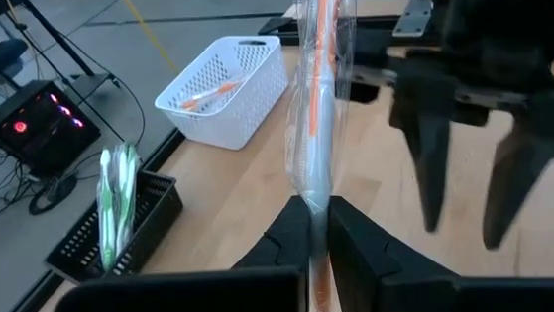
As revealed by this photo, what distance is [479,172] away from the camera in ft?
1.138

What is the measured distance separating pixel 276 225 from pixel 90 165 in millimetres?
2374

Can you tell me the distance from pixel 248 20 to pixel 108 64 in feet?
4.876

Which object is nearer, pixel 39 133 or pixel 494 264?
pixel 494 264

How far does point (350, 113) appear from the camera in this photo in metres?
0.476

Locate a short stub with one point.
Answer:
(317,292)

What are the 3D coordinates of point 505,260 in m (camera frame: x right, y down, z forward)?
(0.209, 0.095, 0.284)

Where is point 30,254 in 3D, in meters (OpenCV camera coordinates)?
(-1.309, 0.520, 1.744)

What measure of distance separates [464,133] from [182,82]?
0.428 meters

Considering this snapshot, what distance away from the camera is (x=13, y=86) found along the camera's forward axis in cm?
240.2

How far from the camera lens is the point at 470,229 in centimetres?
31.2

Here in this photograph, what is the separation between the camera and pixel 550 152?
0.145 m

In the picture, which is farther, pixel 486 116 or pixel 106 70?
pixel 106 70

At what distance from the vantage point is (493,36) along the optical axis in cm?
15.7

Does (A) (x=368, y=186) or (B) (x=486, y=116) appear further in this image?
(A) (x=368, y=186)

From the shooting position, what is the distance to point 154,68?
2.833m

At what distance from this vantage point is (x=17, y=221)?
6.472 ft

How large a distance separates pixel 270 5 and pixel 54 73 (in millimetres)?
2118
